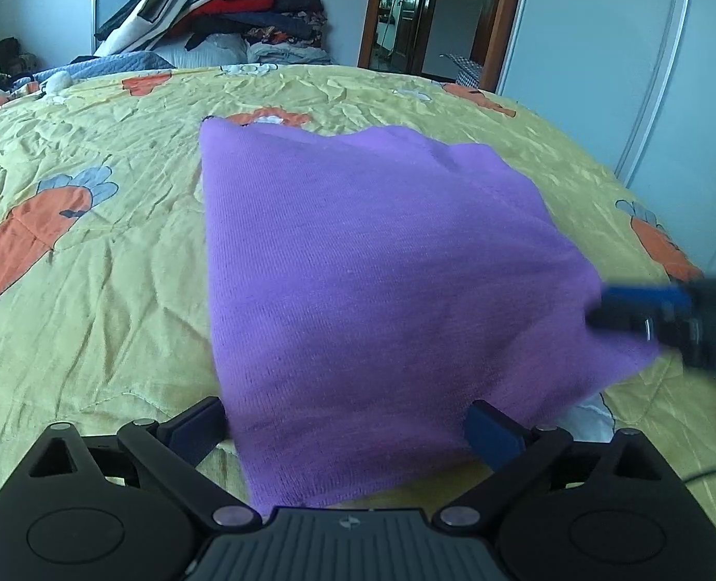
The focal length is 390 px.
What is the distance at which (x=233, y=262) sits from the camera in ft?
0.521

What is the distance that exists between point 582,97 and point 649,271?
2.914 ft

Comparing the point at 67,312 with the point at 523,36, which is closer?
the point at 67,312

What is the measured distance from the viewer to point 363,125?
40.0 centimetres

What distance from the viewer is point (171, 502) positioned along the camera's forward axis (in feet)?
0.187

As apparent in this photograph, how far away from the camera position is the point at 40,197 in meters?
0.231

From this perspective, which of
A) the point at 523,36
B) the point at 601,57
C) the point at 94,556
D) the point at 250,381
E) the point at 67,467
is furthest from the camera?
the point at 523,36

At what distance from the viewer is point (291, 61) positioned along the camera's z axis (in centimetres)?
176.4

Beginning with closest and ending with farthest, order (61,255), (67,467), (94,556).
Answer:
(94,556)
(67,467)
(61,255)

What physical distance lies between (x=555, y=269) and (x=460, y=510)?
0.171 metres

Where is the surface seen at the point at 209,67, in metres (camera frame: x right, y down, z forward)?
(-0.272, -0.422, 0.596)

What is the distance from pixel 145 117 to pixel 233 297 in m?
0.375

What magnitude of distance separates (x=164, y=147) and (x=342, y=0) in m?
2.250

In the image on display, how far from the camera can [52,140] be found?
1.058 feet

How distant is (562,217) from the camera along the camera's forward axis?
12.09 inches

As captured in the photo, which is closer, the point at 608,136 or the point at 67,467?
the point at 67,467

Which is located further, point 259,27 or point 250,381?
point 259,27

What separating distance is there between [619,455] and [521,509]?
0.034 metres

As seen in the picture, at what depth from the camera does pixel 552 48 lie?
3.121 ft

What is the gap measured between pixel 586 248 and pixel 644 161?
0.631 m

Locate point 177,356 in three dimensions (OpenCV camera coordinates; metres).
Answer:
(-0.077, 0.028, 0.150)

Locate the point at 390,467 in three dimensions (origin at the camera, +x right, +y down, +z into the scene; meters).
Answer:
(0.011, 0.058, 0.116)

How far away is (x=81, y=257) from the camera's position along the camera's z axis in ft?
0.617
